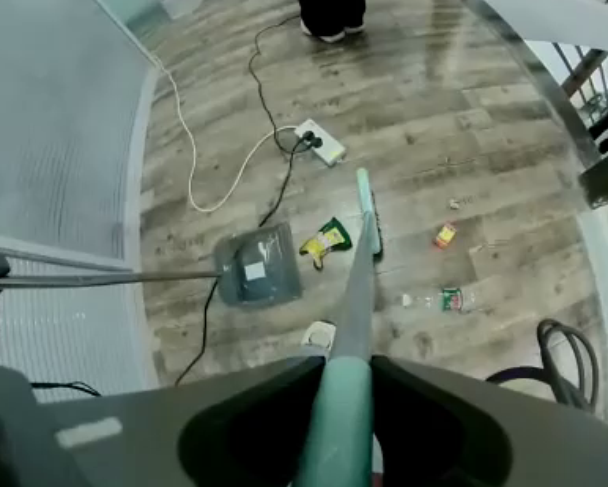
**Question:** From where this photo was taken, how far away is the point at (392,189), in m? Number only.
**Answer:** 0.765

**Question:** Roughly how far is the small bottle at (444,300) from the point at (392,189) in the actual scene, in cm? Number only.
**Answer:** 40.2

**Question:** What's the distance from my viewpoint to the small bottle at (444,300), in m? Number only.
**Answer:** 0.599

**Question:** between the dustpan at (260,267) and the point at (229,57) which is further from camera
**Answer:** point at (229,57)

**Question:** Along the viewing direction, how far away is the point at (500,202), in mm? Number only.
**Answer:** 647

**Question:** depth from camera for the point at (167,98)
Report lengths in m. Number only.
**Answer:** 1.221

